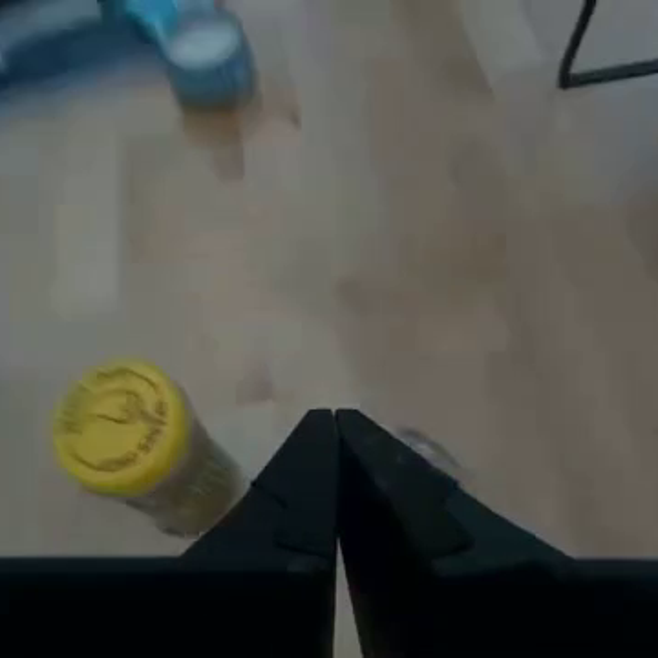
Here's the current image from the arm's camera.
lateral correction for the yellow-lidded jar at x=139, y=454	Left
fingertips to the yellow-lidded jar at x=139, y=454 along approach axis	0.08 metres
